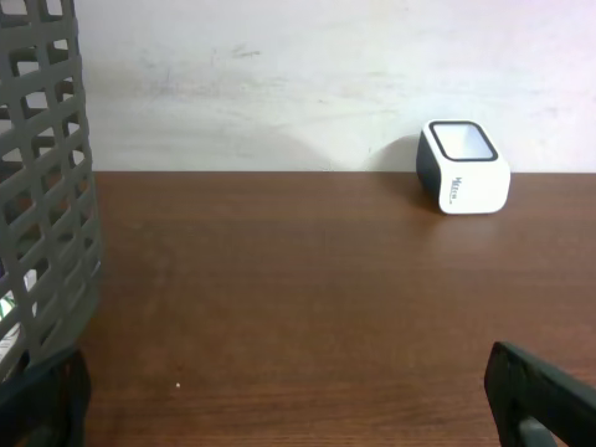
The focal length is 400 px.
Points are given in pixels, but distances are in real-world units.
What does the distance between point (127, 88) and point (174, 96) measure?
6.7 centimetres

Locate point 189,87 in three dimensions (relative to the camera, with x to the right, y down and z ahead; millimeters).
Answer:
(-155, -193, 570)

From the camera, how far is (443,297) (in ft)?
1.263

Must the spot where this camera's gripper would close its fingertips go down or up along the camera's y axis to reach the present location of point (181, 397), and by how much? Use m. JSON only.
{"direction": "down", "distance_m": 0.090}

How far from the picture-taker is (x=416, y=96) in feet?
1.920

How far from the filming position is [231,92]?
57.6 cm

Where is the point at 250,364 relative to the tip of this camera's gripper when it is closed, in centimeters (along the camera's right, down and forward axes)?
(-3.5, 7.5, 21.6)

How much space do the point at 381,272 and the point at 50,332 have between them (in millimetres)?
296

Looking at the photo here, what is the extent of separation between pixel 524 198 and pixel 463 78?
19.0cm

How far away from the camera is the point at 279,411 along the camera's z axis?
0.277 metres

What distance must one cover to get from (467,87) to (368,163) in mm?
176

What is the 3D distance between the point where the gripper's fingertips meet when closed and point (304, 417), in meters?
0.204

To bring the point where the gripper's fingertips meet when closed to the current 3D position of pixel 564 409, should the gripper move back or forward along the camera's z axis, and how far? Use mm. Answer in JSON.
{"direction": "back", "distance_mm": 27}

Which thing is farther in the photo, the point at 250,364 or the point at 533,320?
the point at 533,320

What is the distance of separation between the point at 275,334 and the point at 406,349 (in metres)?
0.109

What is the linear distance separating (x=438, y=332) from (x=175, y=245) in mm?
288

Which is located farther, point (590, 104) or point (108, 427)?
point (590, 104)

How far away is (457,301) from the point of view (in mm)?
382

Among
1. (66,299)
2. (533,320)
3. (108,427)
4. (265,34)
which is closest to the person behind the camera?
(108,427)

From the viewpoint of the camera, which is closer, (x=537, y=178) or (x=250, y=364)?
(x=250, y=364)

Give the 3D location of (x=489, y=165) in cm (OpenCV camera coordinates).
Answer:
(23.9, -7.2, 50.4)

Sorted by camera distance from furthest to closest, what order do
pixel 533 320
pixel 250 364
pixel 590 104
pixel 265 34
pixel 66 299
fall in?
pixel 590 104 → pixel 265 34 → pixel 533 320 → pixel 250 364 → pixel 66 299

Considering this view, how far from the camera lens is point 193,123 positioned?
597 mm

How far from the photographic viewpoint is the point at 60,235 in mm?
262

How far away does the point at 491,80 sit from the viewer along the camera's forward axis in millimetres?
577

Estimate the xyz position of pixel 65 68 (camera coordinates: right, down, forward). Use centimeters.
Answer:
(-14.6, -9.7, 24.8)

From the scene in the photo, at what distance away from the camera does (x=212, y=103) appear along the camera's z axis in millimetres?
583
